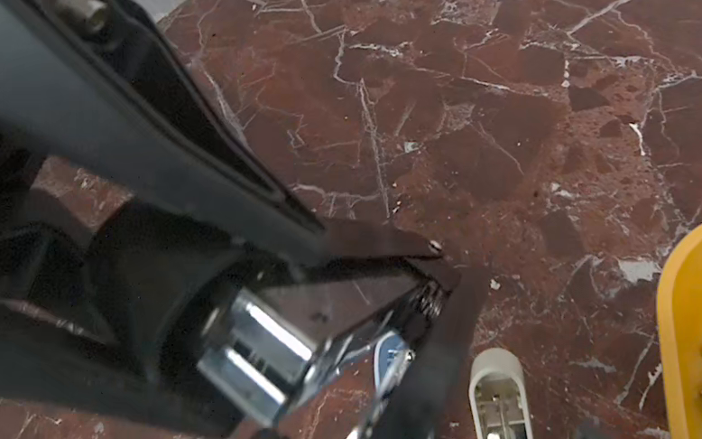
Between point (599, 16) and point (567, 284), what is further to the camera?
point (599, 16)

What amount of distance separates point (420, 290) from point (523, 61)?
34.9cm

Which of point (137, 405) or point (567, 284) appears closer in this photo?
point (137, 405)

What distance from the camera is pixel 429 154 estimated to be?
0.423 meters

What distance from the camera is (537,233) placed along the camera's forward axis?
358mm

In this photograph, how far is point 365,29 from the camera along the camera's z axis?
53.4 centimetres

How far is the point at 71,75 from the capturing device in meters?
0.097

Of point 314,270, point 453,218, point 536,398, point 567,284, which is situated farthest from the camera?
point 453,218

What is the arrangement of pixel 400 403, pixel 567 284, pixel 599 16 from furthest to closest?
1. pixel 599 16
2. pixel 567 284
3. pixel 400 403

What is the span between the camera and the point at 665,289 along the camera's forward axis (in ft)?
0.805

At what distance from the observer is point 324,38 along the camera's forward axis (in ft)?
1.789

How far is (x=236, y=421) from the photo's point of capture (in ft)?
0.393

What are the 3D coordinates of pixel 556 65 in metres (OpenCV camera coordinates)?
(0.154, -0.107, 0.430)

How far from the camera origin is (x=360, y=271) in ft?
0.428

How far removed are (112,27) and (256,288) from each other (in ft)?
0.208

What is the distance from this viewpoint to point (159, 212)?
0.115 metres

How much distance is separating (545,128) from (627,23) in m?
0.118

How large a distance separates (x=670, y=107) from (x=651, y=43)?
64 millimetres

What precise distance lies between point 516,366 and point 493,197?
0.148 meters

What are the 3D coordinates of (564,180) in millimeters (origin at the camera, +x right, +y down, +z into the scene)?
(135, -23, 371)

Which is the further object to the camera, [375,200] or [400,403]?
[375,200]

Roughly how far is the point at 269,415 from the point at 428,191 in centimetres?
30.5

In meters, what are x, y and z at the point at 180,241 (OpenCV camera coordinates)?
(-0.029, 0.003, 0.112)
